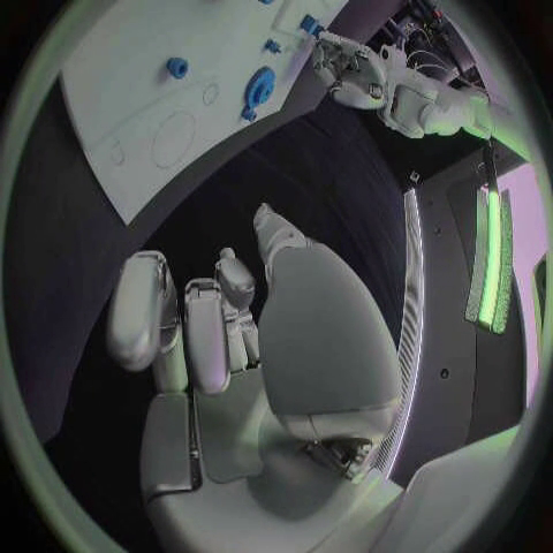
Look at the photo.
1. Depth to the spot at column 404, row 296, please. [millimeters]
1622 mm
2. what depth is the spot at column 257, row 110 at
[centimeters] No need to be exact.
24 cm
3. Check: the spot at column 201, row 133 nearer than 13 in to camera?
Yes
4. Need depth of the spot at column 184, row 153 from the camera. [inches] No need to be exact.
7 in
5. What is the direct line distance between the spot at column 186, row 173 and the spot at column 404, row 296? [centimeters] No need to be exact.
242 cm
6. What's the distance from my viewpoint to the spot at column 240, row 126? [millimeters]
231 mm
